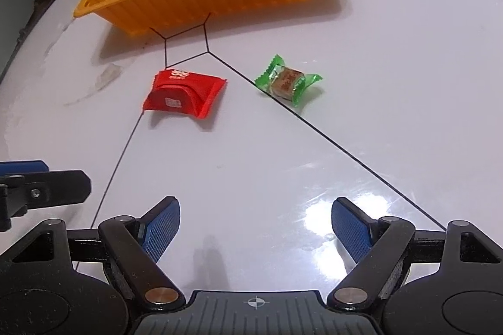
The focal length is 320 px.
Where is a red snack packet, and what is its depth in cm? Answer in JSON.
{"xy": [176, 91], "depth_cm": 24.7}
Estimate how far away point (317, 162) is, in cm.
21.6
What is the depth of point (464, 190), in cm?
17.7
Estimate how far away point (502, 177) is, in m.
0.171
